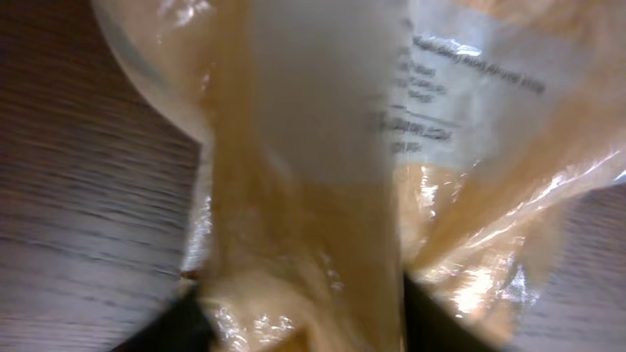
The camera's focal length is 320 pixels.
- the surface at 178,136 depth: 8.0 centimetres
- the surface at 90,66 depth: 7.1 centimetres
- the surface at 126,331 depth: 11.0 centimetres
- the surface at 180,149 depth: 8.1 centimetres
